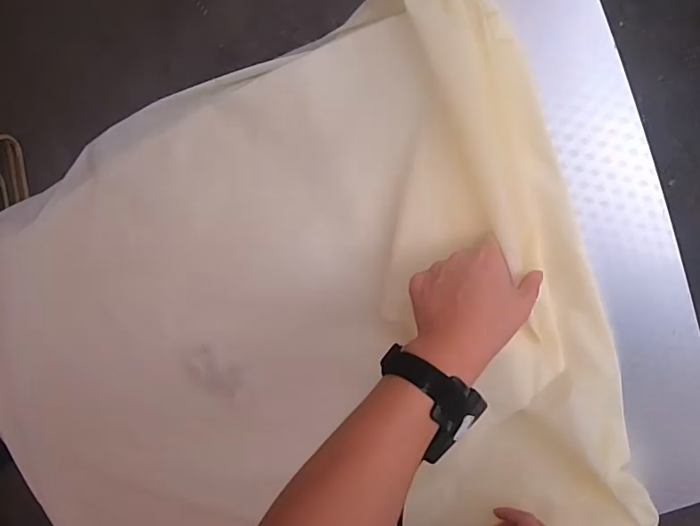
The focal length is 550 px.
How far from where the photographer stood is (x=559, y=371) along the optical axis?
1.598ft

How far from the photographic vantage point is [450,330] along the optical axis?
0.398m

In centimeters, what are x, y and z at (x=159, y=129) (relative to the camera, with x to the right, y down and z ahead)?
(-23.0, -14.7, 60.1)

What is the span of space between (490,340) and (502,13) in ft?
0.935

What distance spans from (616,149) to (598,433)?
27.7 cm

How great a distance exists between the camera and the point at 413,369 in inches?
14.97

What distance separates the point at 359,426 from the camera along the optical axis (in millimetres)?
359

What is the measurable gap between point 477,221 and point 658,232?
172 millimetres

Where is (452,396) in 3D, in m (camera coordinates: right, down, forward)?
(0.069, 0.094, 0.374)

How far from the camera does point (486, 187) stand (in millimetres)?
470

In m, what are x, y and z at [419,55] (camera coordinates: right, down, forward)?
(0.055, -0.186, 0.467)

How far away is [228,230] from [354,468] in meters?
0.320

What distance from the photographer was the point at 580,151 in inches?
18.05

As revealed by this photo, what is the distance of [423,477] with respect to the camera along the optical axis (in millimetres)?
548

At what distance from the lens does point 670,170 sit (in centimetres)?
88.8

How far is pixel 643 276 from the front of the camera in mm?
463

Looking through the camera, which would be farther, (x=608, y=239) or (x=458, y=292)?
(x=608, y=239)

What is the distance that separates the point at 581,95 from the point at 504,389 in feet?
0.941

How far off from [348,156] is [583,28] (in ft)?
0.813
